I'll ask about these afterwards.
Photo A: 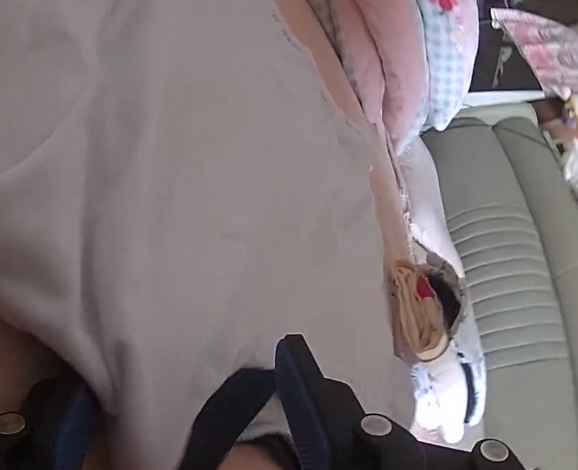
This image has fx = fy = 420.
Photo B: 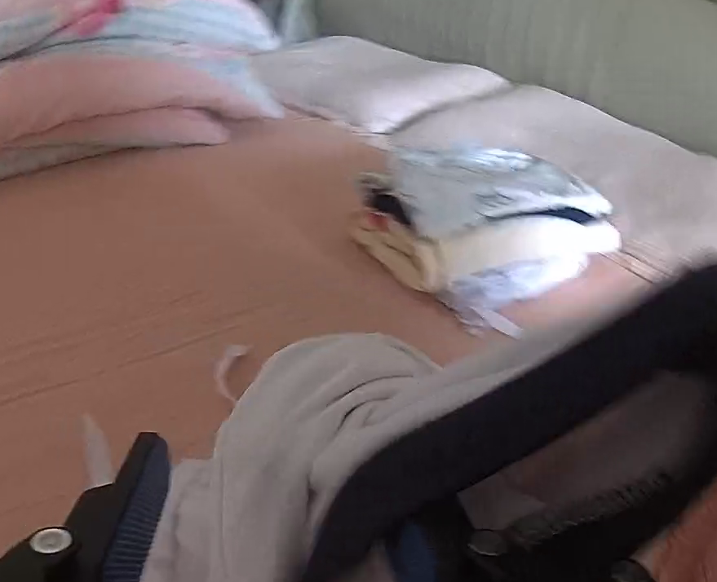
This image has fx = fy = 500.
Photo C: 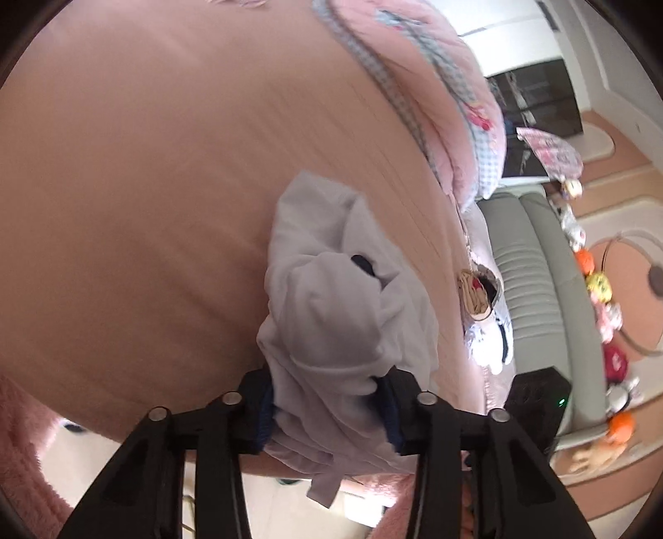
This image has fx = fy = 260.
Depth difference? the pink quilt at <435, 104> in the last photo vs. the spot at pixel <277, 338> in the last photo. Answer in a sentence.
How much farther the pink quilt at <435, 104> in the last photo is than the spot at pixel <277, 338> in the last photo from the camera: 45.6 cm.
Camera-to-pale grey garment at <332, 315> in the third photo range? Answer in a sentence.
Along the camera's viewing axis, the pale grey garment at <332, 315> in the third photo is 8.7 cm out.
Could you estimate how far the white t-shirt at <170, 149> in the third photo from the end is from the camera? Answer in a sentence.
The distance between the camera and the white t-shirt at <170, 149> in the third photo from the end comes out to 16.0 cm.
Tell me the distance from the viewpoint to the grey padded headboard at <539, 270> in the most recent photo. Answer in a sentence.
Along the camera's viewing axis, the grey padded headboard at <539, 270> in the most recent photo is 94.0 cm out.
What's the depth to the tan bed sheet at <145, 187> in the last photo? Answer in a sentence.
The range from the camera to the tan bed sheet at <145, 187> in the last photo is 8.9 cm.
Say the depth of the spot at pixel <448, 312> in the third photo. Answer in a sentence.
The z-distance from the camera to the spot at pixel <448, 312> in the third photo is 41.1 cm.
